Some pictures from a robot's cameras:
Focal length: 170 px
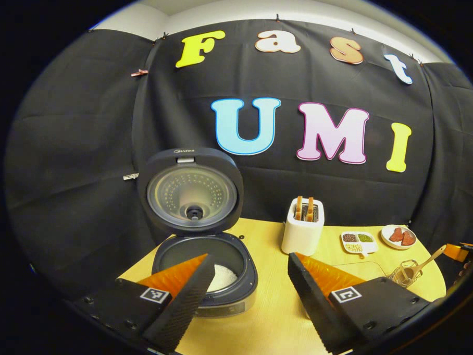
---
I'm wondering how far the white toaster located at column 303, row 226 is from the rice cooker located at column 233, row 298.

Straight line: 327 millimeters.

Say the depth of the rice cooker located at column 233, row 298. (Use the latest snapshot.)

Depth: 231 millimeters.

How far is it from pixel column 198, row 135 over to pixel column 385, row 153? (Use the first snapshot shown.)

The distance is about 983 millimeters.

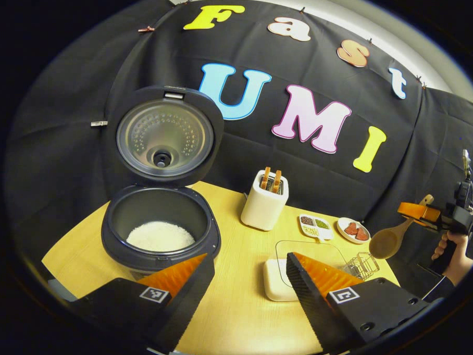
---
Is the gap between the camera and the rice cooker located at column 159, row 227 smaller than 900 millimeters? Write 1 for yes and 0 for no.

1

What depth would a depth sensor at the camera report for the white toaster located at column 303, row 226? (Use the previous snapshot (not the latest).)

Estimated at 465 millimeters.

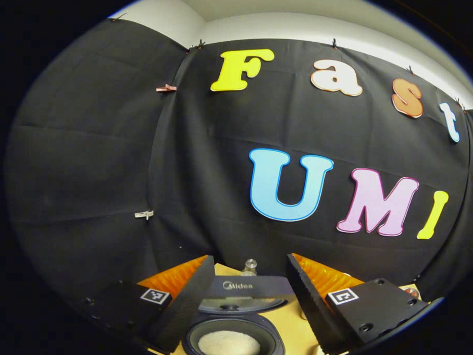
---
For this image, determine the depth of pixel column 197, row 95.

Roughly 751 millimeters from the viewpoint.

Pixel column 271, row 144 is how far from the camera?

Approximately 647 millimeters.

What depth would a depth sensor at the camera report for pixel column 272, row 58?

It's 606 millimeters away.

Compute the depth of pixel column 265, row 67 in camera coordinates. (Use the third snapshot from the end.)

It's roughly 643 millimeters from the lens.

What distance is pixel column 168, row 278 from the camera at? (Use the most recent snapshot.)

I'd say 93 millimeters.

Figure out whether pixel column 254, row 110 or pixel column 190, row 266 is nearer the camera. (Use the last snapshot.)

Closer: pixel column 190, row 266

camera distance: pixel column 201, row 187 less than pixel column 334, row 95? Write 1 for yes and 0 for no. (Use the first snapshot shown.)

1

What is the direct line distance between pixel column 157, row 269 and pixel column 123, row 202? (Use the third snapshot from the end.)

That's roughly 735 millimeters.

